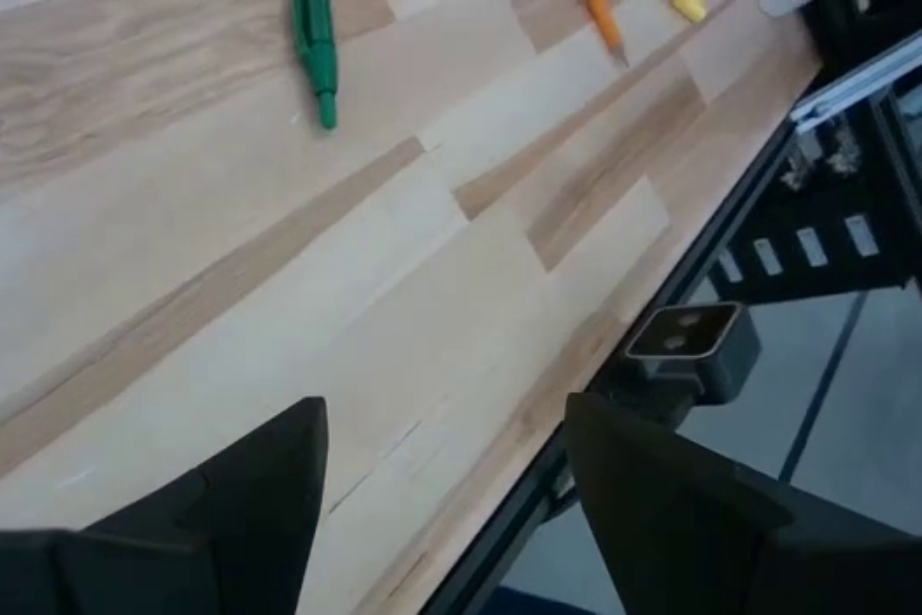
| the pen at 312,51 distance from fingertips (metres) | 0.161 |
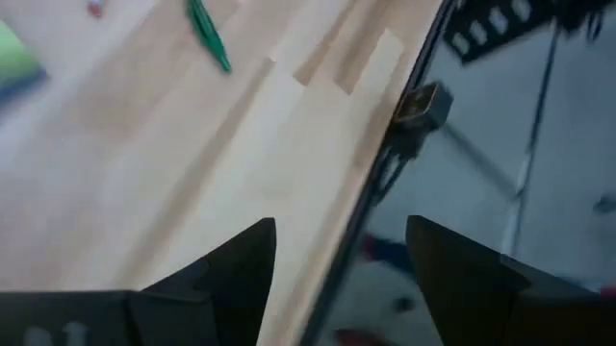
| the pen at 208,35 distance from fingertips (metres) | 0.218 |
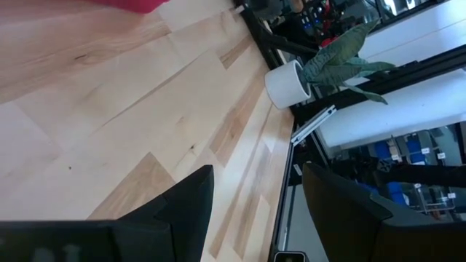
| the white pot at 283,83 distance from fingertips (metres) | 0.446 |
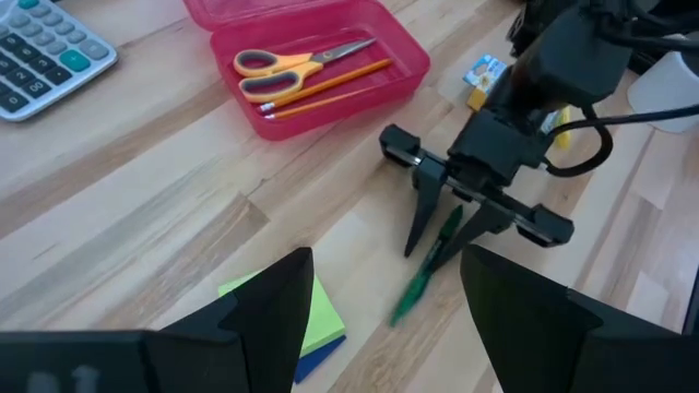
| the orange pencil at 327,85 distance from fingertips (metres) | 0.334 |
